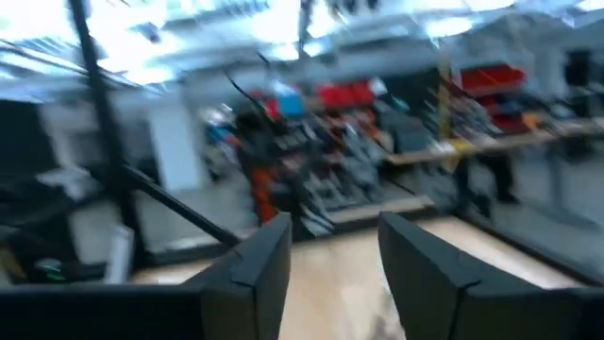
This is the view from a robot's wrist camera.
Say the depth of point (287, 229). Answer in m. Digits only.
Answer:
0.089
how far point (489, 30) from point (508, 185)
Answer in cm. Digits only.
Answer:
206.8
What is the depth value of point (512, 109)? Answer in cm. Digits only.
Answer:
363.5
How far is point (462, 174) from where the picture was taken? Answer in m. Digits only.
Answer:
2.904
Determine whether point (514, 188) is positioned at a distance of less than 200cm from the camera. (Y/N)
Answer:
N.
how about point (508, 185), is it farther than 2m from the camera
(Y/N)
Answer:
Y.
